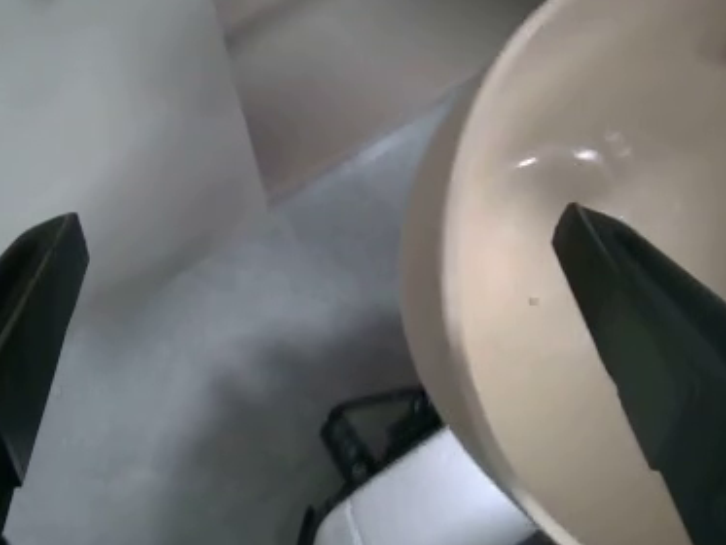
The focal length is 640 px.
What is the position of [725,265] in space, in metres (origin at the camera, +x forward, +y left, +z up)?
(0.221, -0.115, 0.002)

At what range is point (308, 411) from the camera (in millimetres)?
686

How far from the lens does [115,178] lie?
1.250 ft

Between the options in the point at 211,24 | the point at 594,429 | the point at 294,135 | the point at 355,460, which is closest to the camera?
the point at 594,429

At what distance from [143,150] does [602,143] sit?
0.26 metres

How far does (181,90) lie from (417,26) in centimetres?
40.7

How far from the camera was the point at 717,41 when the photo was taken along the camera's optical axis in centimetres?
19.4

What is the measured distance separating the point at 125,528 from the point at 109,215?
0.38 m

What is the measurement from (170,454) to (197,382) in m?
0.08

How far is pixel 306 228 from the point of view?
0.73m

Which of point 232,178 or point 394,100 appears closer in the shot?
point 232,178

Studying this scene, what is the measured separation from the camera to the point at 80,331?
675mm

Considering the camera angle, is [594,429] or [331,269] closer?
[594,429]

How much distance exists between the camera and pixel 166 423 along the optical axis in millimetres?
667

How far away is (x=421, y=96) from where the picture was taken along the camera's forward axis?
2.212 feet

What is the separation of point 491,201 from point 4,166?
0.24 m

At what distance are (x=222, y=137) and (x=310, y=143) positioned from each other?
24.3 centimetres

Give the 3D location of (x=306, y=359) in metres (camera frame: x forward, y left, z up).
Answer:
(0.697, 0.063, -0.094)

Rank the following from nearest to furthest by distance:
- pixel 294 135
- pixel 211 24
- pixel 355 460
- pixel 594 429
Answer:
pixel 594 429 → pixel 211 24 → pixel 355 460 → pixel 294 135

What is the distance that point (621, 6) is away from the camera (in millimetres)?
173

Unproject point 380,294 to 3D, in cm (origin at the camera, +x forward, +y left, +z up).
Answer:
(72.1, -1.7, -2.5)

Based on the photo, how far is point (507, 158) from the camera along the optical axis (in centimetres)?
21.4

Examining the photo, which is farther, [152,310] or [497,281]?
[152,310]
